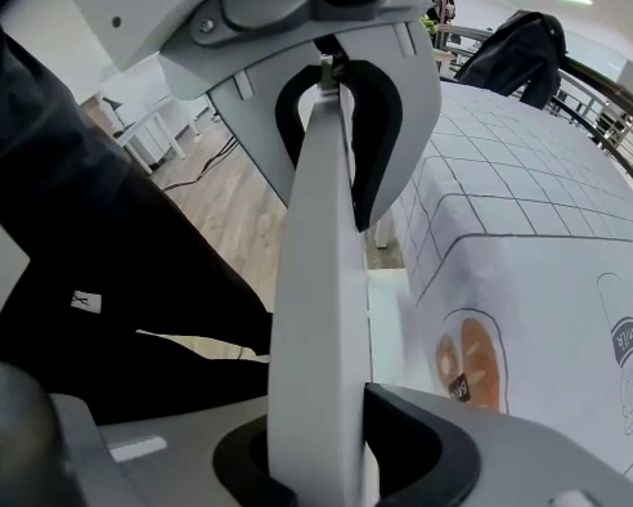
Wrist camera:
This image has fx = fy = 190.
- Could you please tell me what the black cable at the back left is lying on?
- The wooden floor
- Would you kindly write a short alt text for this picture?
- A gripper's jaws around a long white bar, beside a white cloth with printed drawings and a person in dark clothing.
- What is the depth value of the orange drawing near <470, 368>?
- Approximately 10.2 centimetres.
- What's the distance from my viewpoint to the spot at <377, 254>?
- Approximately 99.4 centimetres.
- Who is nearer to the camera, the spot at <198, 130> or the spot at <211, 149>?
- Closer: the spot at <211, 149>
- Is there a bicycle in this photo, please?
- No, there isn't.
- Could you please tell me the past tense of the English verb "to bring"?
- Brought
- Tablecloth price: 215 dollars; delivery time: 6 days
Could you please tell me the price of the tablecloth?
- The tablecloth costs 215 dollars.
